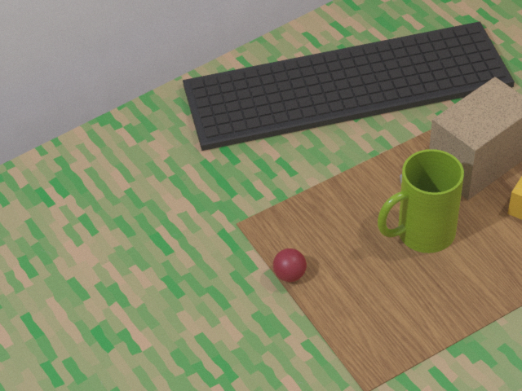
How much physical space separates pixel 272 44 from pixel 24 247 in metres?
0.473

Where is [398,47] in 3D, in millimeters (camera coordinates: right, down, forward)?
(192, -207, 1556)

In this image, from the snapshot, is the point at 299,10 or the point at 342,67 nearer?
the point at 342,67

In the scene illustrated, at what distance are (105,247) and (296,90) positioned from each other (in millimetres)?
346

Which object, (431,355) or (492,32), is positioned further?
(492,32)

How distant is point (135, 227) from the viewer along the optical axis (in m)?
1.387

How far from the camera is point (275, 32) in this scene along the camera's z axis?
161.5 centimetres

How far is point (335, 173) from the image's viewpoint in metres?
1.430

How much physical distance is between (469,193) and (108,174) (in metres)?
0.461

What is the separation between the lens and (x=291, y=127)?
147.2 cm

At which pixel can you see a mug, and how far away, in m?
(425, 209), 1.278 m

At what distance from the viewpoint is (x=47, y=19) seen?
149.7 cm

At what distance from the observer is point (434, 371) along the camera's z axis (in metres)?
1.232

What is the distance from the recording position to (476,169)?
1.351 meters

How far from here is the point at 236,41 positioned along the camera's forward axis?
1.745m

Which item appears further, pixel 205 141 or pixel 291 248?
pixel 205 141

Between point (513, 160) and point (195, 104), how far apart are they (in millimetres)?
427

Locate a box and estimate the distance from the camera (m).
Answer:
(482,133), 1.335 m

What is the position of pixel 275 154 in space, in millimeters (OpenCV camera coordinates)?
(19, -54, 1457)
